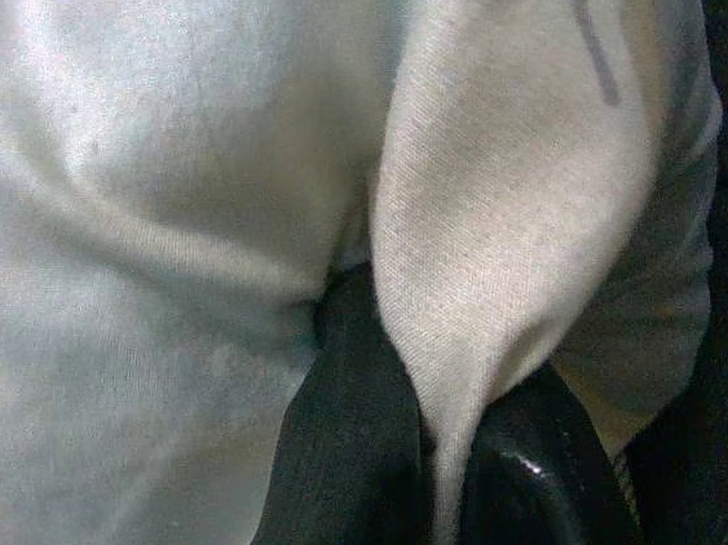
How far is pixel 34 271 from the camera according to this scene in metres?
0.075

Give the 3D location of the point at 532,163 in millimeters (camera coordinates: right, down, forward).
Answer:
(19, -13, 61)

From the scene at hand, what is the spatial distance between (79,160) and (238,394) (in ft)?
0.133

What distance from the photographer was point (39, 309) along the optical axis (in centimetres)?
7.6

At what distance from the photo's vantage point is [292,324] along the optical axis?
0.271 ft

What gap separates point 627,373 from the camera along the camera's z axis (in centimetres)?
11.8

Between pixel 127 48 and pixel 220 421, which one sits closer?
pixel 127 48

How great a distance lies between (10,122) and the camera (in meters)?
0.068

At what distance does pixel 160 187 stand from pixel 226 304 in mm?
19

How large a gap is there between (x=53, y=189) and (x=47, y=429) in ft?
0.122

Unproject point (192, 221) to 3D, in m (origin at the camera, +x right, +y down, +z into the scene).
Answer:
(-0.022, -0.007, 0.069)

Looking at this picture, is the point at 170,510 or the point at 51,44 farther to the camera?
the point at 170,510

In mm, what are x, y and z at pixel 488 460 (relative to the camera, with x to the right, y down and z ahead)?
(14, 22, 61)

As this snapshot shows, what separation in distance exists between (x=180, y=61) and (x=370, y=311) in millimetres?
38

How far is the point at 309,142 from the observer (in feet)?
0.220

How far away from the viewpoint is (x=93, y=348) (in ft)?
0.253

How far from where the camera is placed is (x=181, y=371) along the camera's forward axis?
0.261ft

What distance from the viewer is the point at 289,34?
6.0 centimetres

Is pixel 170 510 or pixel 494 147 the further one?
pixel 170 510

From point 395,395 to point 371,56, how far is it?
0.133 feet
